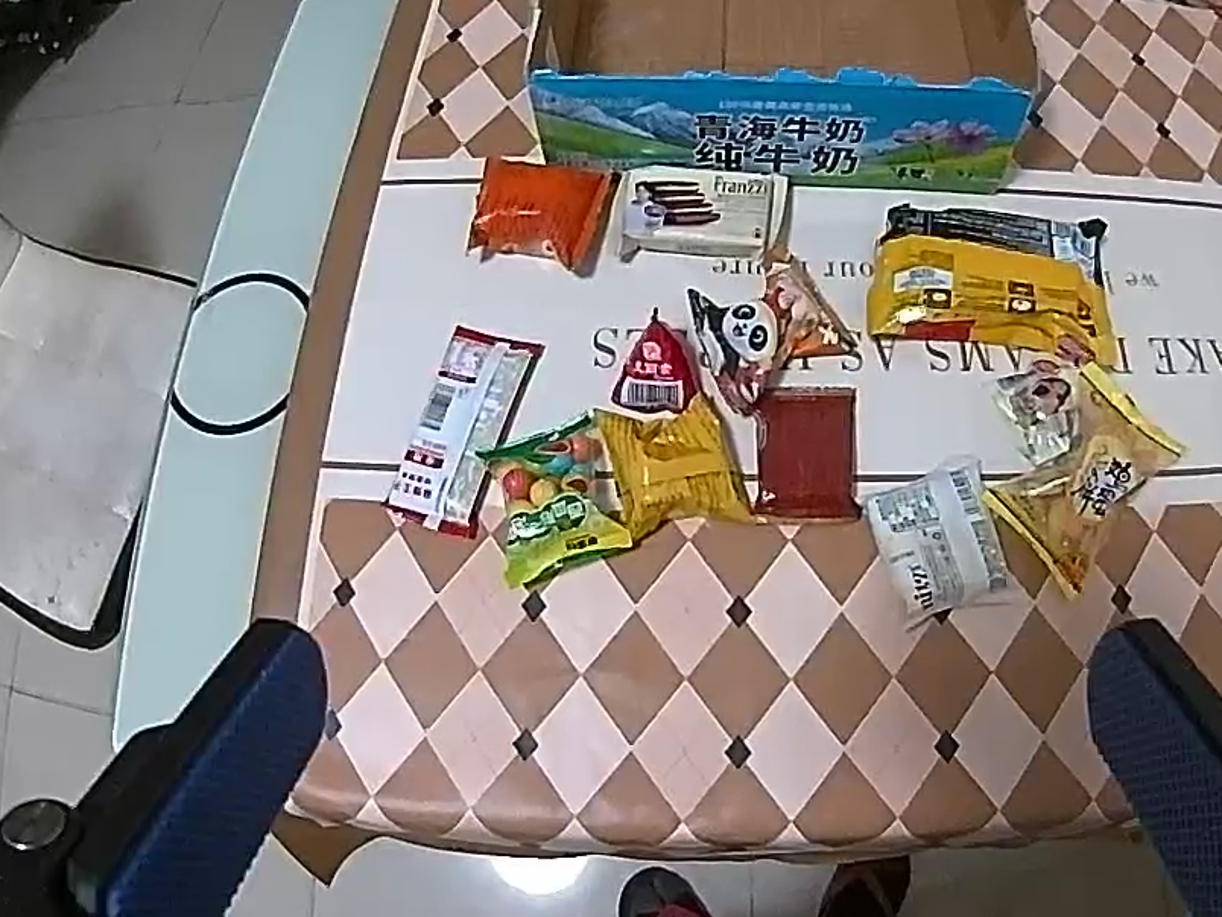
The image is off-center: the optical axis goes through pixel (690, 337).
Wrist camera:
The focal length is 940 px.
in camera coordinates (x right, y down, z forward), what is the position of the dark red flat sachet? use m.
(0.048, 0.046, 0.424)

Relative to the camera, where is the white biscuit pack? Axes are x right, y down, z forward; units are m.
(0.002, -0.069, 0.471)

